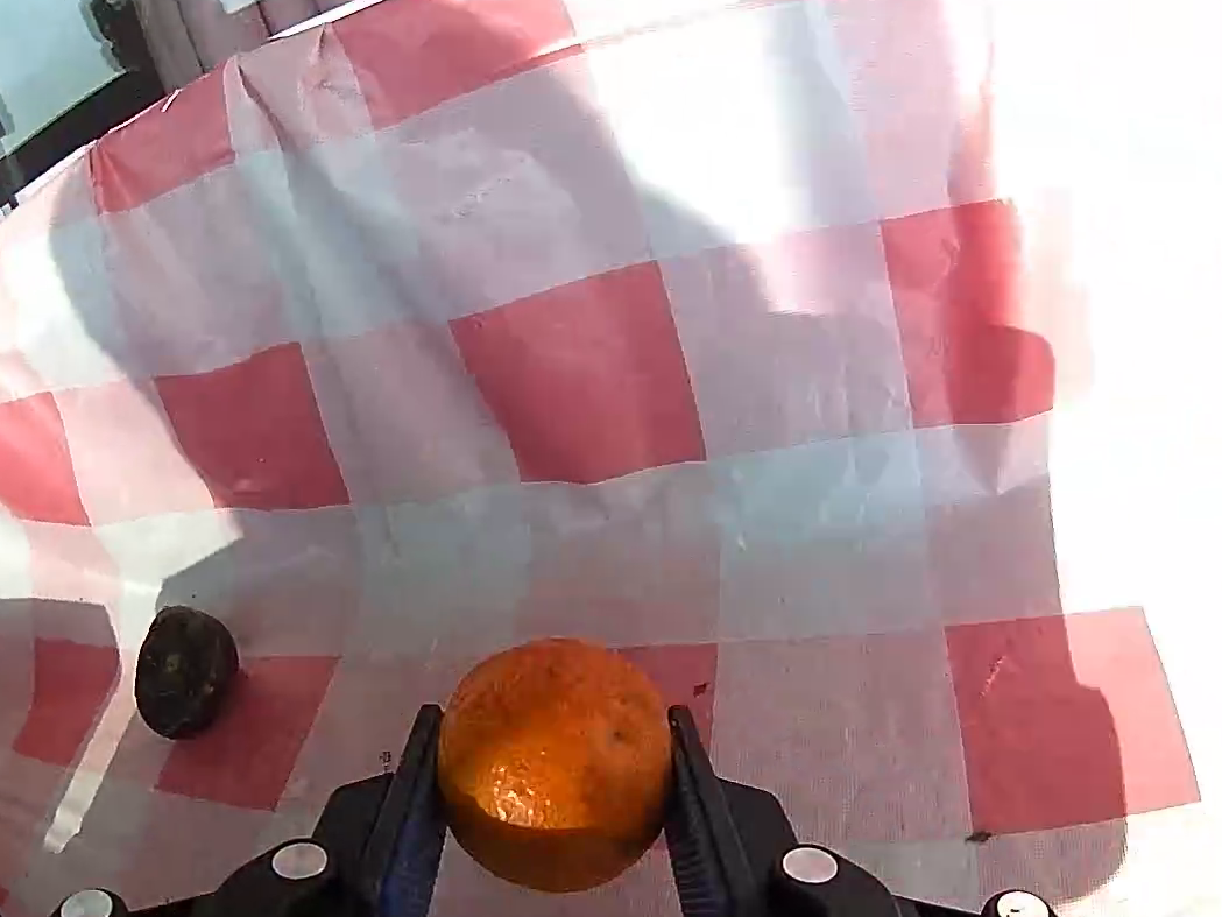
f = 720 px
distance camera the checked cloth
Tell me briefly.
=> It's 197 mm away.
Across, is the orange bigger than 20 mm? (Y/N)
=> Y.
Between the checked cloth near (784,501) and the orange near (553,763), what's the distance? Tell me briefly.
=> The distance is about 127 mm.
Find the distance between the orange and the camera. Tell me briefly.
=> Close to 98 mm.
